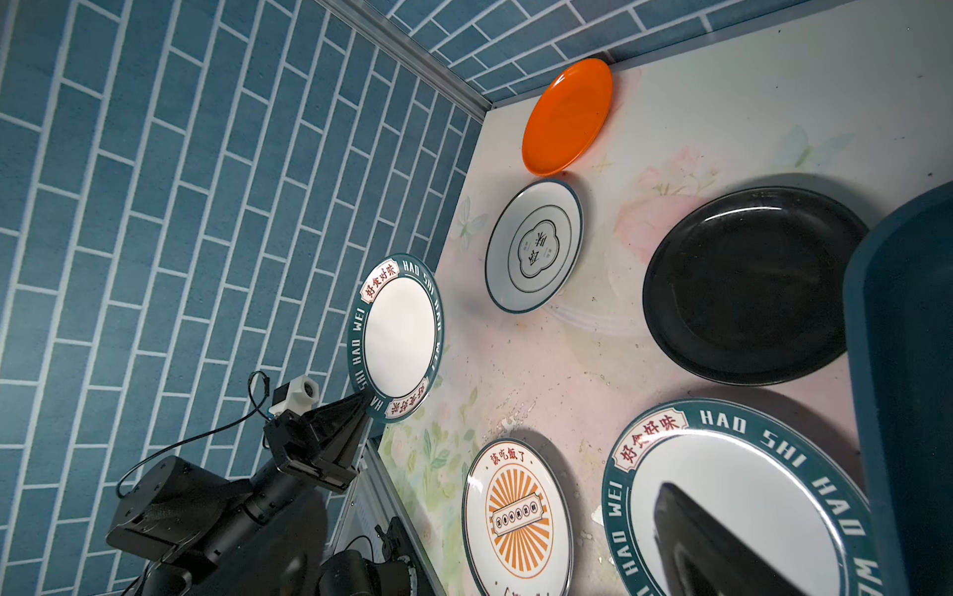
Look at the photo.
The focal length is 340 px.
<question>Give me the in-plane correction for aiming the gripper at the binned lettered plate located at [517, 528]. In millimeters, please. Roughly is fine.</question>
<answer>Right by 43mm, then down by 310mm</answer>
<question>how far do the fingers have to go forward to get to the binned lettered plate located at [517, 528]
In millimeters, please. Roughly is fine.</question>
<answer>187mm</answer>
